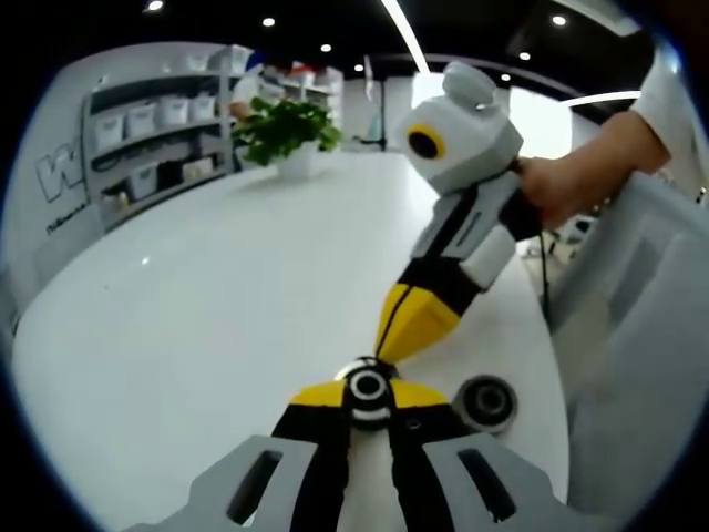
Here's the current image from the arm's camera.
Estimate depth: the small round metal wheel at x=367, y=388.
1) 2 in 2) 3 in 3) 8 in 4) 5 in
4) 5 in

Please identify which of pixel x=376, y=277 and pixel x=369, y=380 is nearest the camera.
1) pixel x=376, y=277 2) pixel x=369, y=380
2) pixel x=369, y=380

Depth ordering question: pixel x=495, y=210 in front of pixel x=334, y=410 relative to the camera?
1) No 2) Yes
1) No

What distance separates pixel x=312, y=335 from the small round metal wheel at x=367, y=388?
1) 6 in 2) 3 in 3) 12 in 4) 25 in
2) 3 in

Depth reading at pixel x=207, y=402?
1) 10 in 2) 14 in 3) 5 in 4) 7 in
3) 5 in

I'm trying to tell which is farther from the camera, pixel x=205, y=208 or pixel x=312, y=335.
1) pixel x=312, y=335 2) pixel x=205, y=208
2) pixel x=205, y=208

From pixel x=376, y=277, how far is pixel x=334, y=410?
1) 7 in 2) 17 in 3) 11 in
1) 7 in

